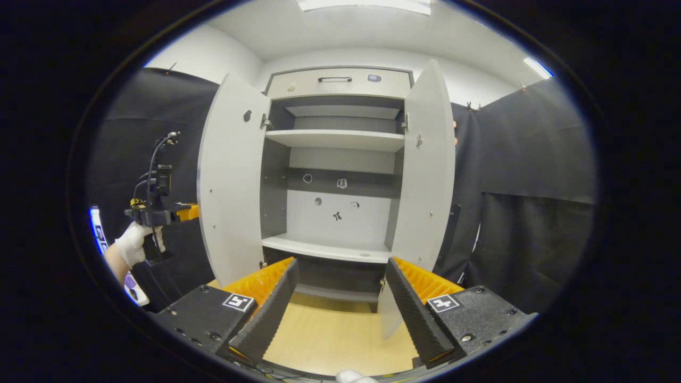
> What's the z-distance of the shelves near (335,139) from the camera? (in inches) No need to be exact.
22 inches
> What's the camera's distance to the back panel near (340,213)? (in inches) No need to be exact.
31 inches
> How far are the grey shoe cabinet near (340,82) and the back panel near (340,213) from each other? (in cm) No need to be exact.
62 centimetres
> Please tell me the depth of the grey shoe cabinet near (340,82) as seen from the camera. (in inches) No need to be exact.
18 inches
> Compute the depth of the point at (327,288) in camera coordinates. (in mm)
662 millimetres
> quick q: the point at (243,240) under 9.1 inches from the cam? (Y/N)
N
